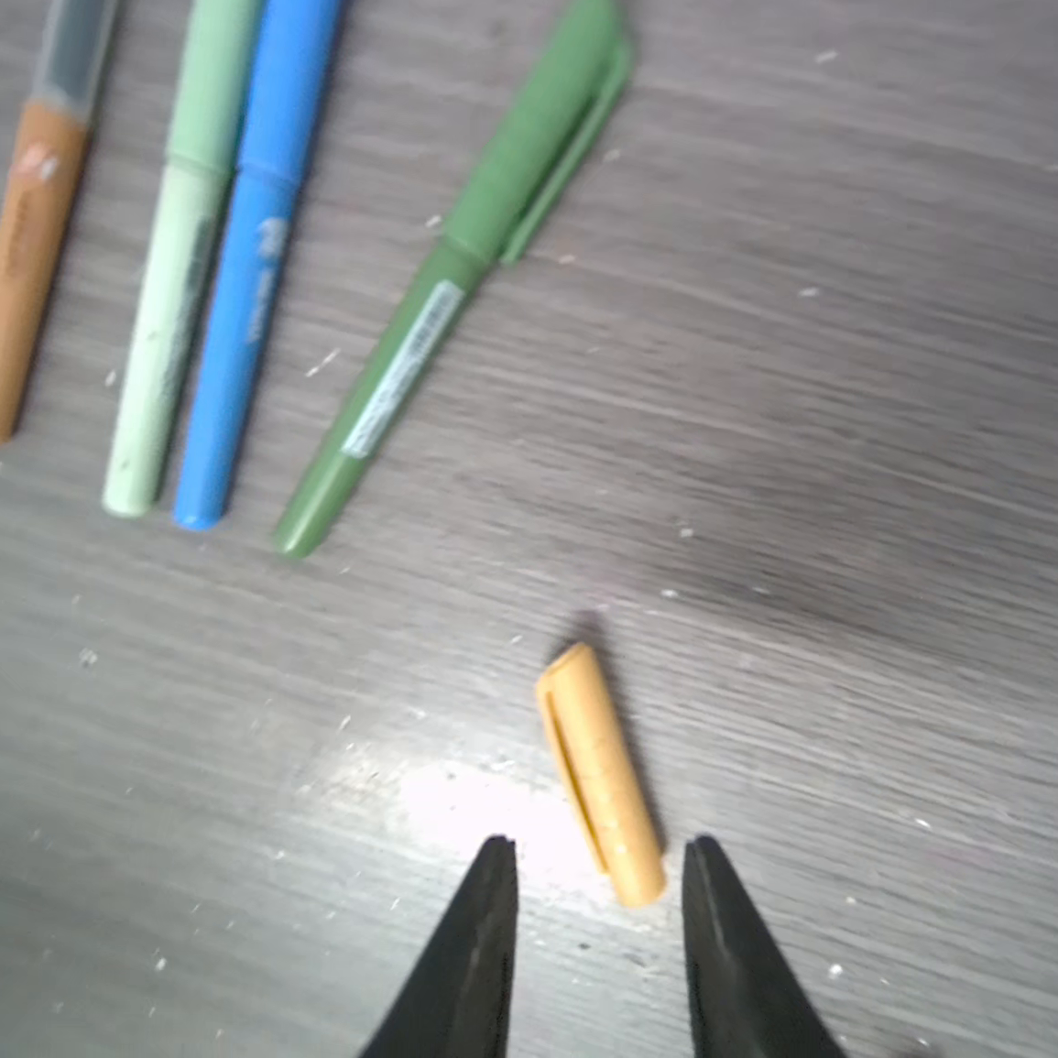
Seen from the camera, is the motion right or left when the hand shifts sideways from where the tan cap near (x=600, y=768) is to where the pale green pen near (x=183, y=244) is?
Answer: left
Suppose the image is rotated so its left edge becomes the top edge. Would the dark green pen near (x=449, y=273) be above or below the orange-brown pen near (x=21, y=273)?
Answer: below
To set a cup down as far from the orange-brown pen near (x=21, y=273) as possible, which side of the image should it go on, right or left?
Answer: right
